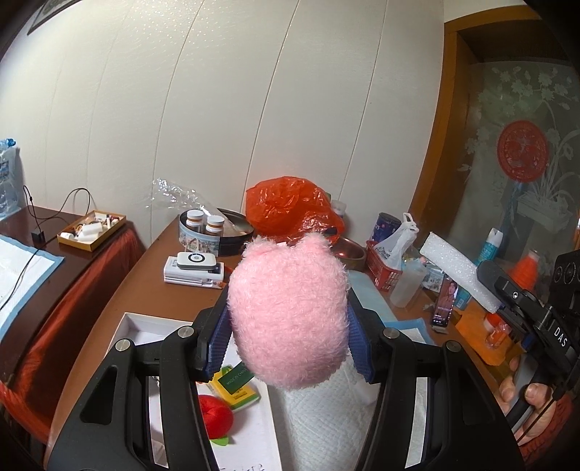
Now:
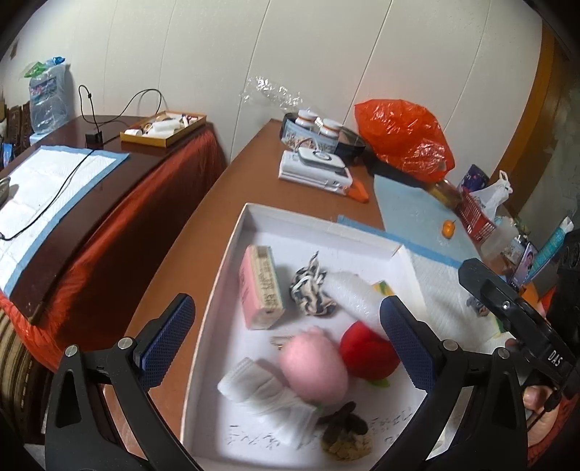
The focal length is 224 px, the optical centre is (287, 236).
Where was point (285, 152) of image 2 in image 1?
[169, 258]
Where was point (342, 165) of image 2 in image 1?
[213, 263]
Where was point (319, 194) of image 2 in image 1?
[197, 291]
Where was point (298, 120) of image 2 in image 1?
[188, 221]
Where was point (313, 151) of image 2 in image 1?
[189, 255]
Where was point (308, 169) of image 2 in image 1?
[185, 272]
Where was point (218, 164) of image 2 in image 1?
hidden
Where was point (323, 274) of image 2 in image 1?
hidden
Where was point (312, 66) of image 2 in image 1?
[205, 160]
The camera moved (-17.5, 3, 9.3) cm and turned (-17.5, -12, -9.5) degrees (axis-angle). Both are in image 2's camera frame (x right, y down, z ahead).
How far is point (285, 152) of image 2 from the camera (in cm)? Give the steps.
In image 1: (169, 258)
Lens distortion: too large to triangulate
Depth by eye: about 44.3 cm
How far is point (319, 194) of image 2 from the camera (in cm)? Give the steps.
In image 1: (197, 291)
Lens distortion: too large to triangulate
Depth by eye: about 43.6 cm
